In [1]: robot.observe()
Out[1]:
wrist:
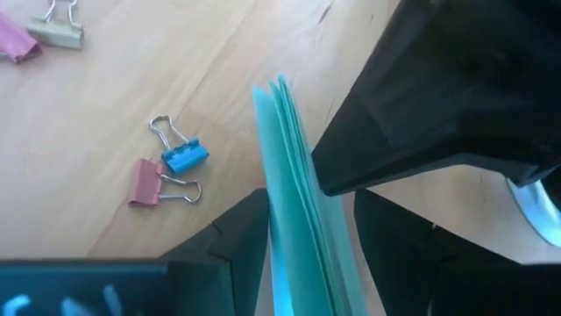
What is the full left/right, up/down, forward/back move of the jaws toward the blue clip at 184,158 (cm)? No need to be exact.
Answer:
The three-part move needed to put the fingertips on the blue clip at 184,158 is 5 centimeters left, 2 centimeters up and 0 centimeters forward.
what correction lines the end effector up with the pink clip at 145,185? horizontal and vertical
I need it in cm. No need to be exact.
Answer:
Depth aside, aligning with the pink clip at 145,185 needs a move of 6 centimeters left and 1 centimeter up.
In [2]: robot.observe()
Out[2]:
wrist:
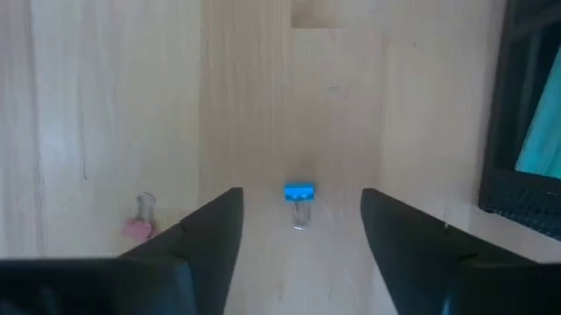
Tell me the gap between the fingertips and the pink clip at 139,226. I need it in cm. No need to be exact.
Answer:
Distance from the claw tips to the pink clip at 139,226 is estimated at 9 centimeters.
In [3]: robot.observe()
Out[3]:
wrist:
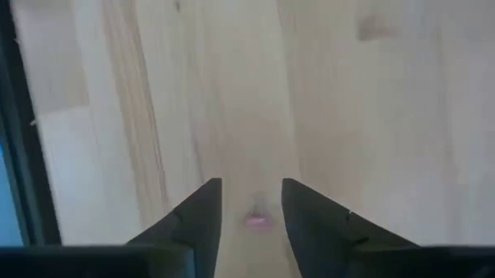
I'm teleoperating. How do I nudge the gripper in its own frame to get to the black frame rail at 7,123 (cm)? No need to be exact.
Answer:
Relative to the jaws and in their own frame, the black frame rail at 7,123 is 16 centimeters left, 1 centimeter up and 8 centimeters forward.
